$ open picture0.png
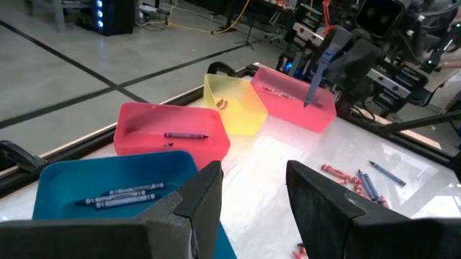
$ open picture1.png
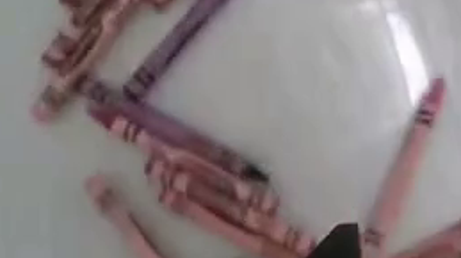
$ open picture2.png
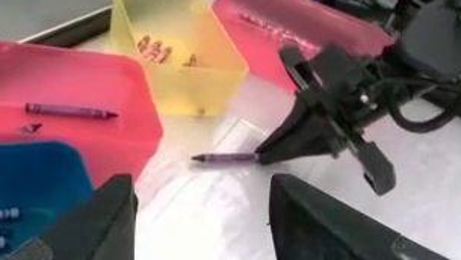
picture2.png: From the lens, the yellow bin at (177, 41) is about 62.7 centimetres away.
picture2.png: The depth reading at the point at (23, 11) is 167.0 centimetres.
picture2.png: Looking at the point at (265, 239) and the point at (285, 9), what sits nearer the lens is the point at (265, 239).
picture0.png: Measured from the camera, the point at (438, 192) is 58.1 centimetres away.
